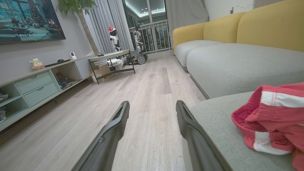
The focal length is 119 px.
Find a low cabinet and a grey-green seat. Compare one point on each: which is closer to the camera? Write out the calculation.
Low cabinet: at (35, 83), depth ≈ 135.9 cm
Grey-green seat: at (220, 128), depth ≈ 27.3 cm
Comparison: 27.3 < 135.9
Answer: grey-green seat
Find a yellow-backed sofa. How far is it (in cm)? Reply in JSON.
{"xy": [237, 31], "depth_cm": 142.7}
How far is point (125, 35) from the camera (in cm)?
359.9
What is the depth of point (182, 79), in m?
1.576
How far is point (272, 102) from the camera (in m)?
0.165
